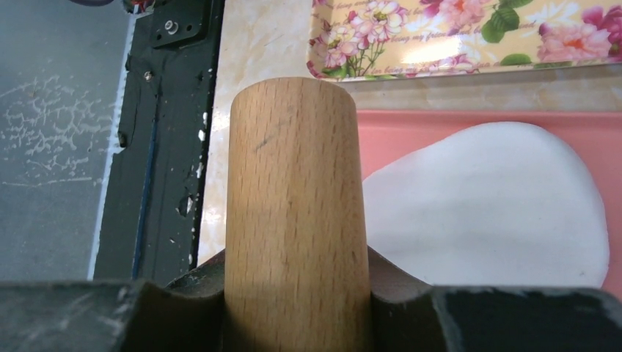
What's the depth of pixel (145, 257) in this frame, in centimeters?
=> 28.4 centimeters
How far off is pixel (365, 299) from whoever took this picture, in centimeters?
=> 6.7 centimeters
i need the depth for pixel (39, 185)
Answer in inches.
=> 14.6 inches
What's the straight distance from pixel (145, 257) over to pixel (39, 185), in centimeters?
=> 20.3 centimeters
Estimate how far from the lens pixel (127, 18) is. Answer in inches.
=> 14.2 inches
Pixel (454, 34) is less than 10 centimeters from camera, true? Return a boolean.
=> false
